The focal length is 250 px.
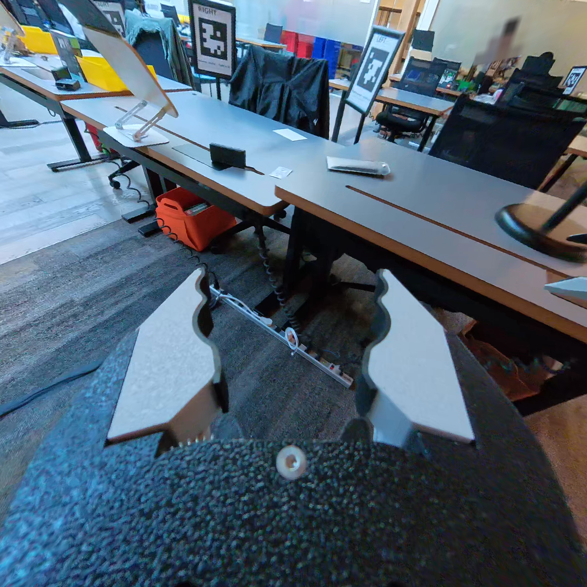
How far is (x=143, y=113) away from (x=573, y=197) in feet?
5.337

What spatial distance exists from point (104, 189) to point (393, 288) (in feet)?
8.553

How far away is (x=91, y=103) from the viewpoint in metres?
1.161

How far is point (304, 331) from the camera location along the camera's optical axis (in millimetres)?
1342

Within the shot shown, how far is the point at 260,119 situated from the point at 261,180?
0.748 metres

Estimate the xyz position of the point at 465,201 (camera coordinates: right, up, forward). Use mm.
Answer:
(550, 294, 788)

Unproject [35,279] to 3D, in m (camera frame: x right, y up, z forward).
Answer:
(-1.391, 0.073, 1.326)

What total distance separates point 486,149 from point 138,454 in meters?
1.444

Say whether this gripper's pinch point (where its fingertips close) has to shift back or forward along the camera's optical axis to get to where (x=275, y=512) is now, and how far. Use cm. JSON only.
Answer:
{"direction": "back", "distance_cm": 10.9}

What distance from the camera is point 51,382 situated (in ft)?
3.310

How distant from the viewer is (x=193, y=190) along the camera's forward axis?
99.2 centimetres

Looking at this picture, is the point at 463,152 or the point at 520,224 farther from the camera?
the point at 463,152

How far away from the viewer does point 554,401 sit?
93.4 cm

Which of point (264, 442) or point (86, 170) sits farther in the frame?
point (86, 170)

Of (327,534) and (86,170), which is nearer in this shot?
(327,534)

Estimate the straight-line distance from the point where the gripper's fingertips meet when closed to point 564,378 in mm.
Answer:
1288

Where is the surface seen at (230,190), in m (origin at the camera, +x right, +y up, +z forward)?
(-0.202, 0.334, 0.797)

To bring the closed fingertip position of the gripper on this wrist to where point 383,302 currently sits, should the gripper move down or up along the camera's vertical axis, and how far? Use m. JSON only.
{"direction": "down", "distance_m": 0.018}

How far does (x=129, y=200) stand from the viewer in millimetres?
1951

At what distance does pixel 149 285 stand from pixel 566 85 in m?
5.728

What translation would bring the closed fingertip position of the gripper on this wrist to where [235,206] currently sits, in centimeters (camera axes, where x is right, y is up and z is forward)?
(-21.3, 30.3, 74.9)

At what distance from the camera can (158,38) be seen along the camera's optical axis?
1676 mm

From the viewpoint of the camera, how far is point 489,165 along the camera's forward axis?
1045 millimetres

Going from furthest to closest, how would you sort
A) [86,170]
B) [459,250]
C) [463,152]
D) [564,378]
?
[86,170]
[463,152]
[564,378]
[459,250]

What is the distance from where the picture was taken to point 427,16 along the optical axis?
4.516m

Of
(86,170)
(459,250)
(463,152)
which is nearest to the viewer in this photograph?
(459,250)
